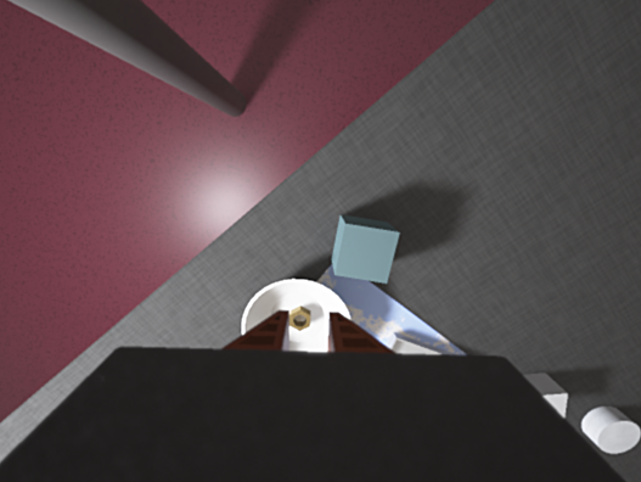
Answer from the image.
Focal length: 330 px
which one is more distant the nut at x=299, y=324 or the block at x=364, y=248
[A] the block
[B] the nut
Answer:
[B] the nut
Tell me how far into the scene point x=438, y=312 sits, measured from the camera.
[A] 20.3 centimeters
[B] 9.8 centimeters
[C] 41.8 centimeters
[D] 86.2 centimeters
Answer:
[C] 41.8 centimeters
Estimate how far from the lens the bowl at x=292, y=301 is.
[A] 26.0 centimeters
[B] 40.3 centimeters
[C] 62.5 centimeters
Answer:
[B] 40.3 centimeters
Not the pixel distance, the real one: how far is the block at x=364, y=248 from the nut at x=299, y=324?
[A] 13.6 centimeters
[B] 9.1 centimeters
Answer:
[A] 13.6 centimeters
From the camera, how far is point x=153, y=125?
[A] 38.2 centimeters
[B] 68.6 centimeters
[C] 123.4 centimeters
[D] 21.2 centimeters
Answer:
[C] 123.4 centimeters
